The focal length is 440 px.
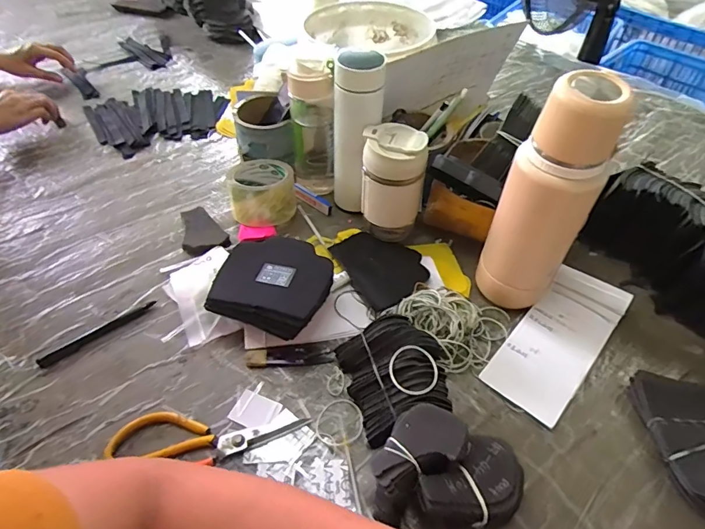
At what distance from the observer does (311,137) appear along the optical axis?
68.0 centimetres

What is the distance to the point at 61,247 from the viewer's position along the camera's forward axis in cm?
63.0

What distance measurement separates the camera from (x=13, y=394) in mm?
482

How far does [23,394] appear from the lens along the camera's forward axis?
18.98 inches

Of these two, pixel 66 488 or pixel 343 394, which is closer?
pixel 66 488

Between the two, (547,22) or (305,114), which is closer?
(305,114)

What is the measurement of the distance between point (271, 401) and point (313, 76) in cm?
41.4

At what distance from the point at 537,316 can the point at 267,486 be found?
15.72 inches

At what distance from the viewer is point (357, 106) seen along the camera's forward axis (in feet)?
1.804

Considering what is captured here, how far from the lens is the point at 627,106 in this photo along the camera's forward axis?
376mm

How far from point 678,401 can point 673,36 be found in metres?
2.177

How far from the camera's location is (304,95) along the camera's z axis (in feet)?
2.024

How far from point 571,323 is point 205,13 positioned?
1.024 metres

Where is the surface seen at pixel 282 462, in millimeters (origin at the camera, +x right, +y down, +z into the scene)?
(-69, 197, 435)

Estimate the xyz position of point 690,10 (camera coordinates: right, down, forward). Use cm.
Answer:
(164.8, -123.9, 212.9)

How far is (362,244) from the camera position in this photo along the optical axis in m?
0.617

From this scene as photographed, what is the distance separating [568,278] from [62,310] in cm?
65.3

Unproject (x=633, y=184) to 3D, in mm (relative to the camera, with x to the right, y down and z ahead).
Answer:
(366, -104, 570)

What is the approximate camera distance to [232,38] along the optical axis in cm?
103.9

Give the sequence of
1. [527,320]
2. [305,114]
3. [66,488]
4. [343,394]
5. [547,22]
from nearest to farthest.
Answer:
[66,488] → [343,394] → [527,320] → [305,114] → [547,22]

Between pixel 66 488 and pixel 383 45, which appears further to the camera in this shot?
pixel 383 45

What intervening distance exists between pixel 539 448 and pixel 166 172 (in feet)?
2.263

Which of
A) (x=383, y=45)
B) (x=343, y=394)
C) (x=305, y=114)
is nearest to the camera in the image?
(x=343, y=394)
